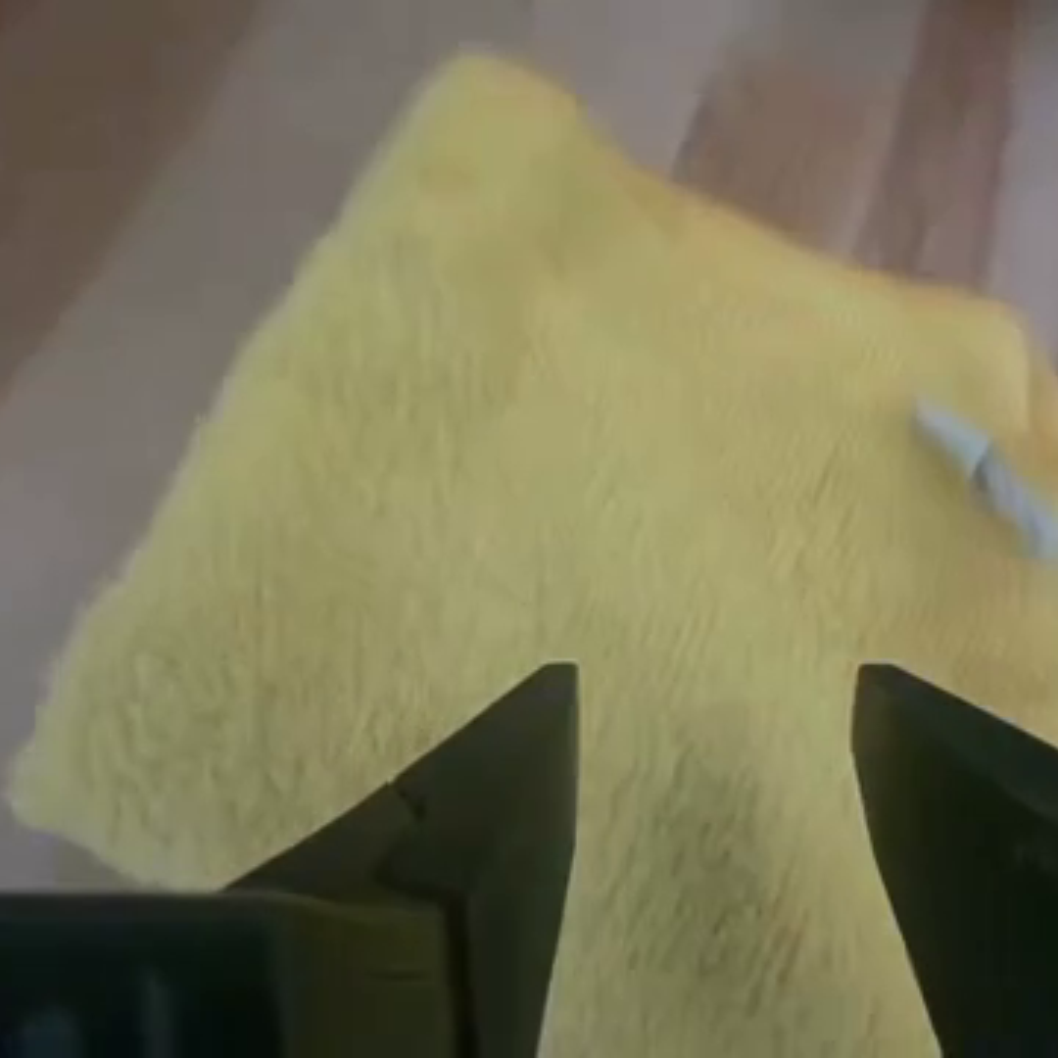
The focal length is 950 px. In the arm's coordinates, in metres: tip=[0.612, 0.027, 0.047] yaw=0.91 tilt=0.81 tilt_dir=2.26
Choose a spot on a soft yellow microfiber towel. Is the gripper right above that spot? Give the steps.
Soft yellow microfiber towel: pixel (559, 451)
Where the gripper would land: (633, 762)
Error right in the picture ≈ -0.014 m
Error up in the picture ≈ 0.050 m
Picture right, in the arm's axes = (cos(yaw), sin(yaw)) = (cos(0.91), sin(0.91)) = (0.614, 0.790)
Picture up, in the arm's axes = (-sin(yaw), cos(yaw)) = (-0.790, 0.614)
Move = error right * picture right + error up * picture up = -0.014 * (0.614, 0.790) + 0.050 * (-0.790, 0.614) = (-0.048, 0.020) m
Target = tip + move = (0.612, 0.027) + (-0.048, 0.020) = (0.564, 0.047) m
Distance to move = sqrt((-0.048)^2 + 0.020^2) = 0.052 m
Lined up (within 0.02 m)? 0.052 >= 0.02, so no
